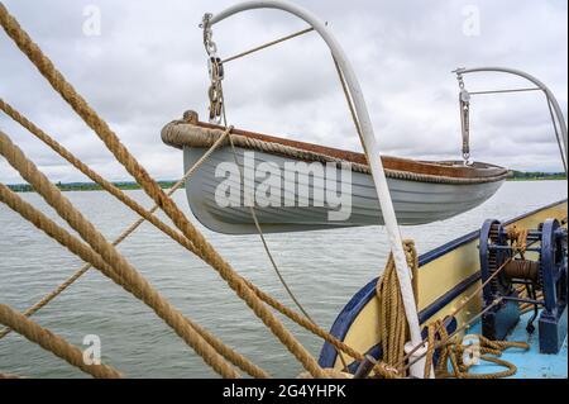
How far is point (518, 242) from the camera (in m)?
4.234
